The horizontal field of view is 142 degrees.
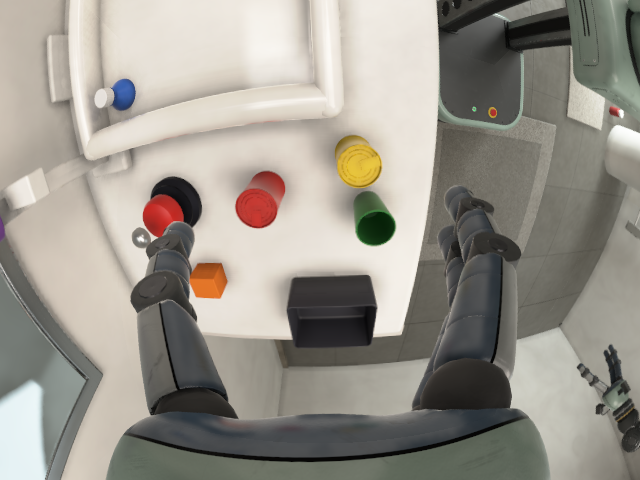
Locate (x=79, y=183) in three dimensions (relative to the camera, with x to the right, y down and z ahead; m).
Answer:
(-0.471, -0.111, 0.343)

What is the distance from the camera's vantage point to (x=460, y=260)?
102 mm

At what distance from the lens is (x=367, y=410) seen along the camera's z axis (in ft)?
6.066

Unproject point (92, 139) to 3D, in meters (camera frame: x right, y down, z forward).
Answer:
(-0.311, -0.137, 0.238)

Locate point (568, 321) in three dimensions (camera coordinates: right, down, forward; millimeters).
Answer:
(3031, 994, 2005)

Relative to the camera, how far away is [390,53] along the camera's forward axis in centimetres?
27.6

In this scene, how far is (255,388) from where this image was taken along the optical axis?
4.548 ft

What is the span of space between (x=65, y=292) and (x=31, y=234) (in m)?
0.127

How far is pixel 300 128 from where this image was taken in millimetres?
337

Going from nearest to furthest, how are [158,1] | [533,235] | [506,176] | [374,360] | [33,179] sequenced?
[33,179] → [158,1] → [506,176] → [533,235] → [374,360]

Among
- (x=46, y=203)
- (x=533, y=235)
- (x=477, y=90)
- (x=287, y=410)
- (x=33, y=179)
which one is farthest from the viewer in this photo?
(x=287, y=410)

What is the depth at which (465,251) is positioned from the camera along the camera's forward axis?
0.081 m

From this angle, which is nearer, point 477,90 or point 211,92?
point 211,92

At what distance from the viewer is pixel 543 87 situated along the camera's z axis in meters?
0.933

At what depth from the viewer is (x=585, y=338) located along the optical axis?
1669 mm

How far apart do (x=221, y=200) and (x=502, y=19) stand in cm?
130.4

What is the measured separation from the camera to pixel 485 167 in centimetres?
121.7

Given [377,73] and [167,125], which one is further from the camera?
[377,73]

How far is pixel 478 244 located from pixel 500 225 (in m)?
1.756

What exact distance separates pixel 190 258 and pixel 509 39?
138.5 centimetres

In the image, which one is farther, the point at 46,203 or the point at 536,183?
the point at 536,183

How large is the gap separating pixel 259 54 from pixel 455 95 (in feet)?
3.003

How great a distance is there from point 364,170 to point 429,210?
122.7cm
